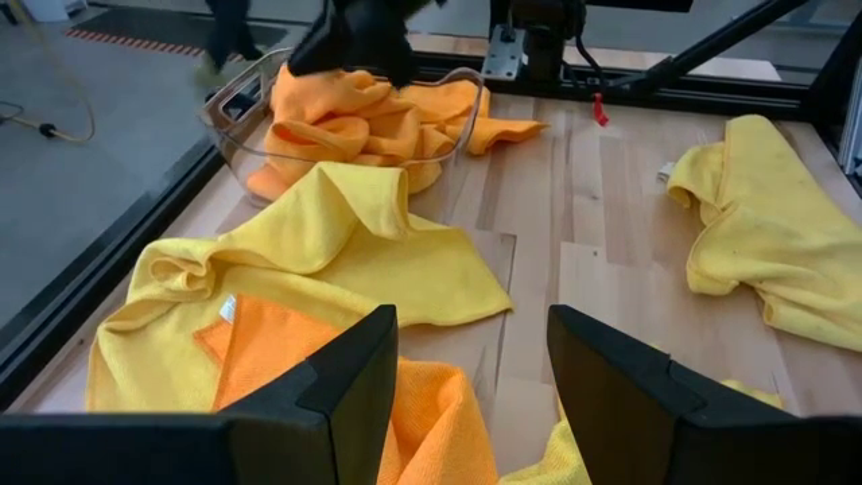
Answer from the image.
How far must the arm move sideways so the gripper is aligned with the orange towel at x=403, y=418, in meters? Should be 0.032 meters to the left.
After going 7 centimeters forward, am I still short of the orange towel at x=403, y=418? yes
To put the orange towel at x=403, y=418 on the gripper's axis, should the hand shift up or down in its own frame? Move down.
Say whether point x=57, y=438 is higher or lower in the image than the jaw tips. In the image, point x=57, y=438 appears lower than the jaw tips.
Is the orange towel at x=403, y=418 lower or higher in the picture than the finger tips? The orange towel at x=403, y=418 is lower in the picture.
